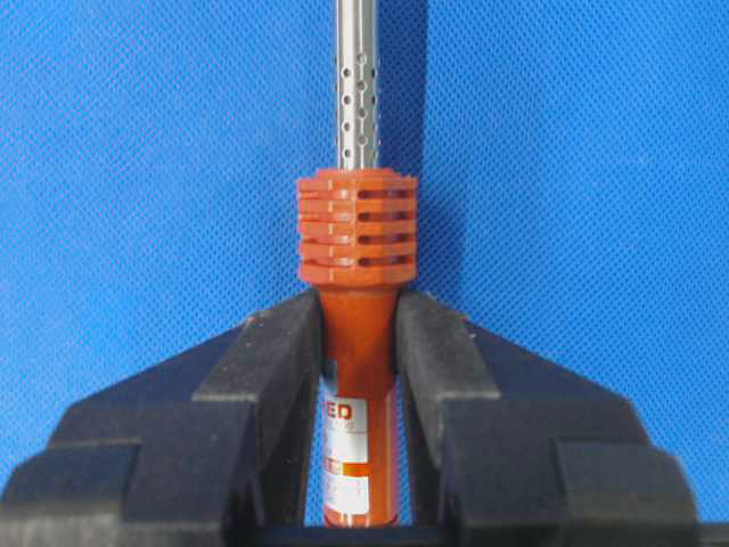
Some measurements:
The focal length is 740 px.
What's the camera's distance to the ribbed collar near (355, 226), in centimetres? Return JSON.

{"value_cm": 14.7}

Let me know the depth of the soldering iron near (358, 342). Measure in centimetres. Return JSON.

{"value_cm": 15.2}

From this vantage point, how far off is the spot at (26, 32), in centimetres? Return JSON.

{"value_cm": 16.0}

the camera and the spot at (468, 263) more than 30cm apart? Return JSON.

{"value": false}

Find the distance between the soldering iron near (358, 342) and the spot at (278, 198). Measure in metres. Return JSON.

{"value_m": 0.038}

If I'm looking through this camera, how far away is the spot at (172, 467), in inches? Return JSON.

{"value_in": 2.9}

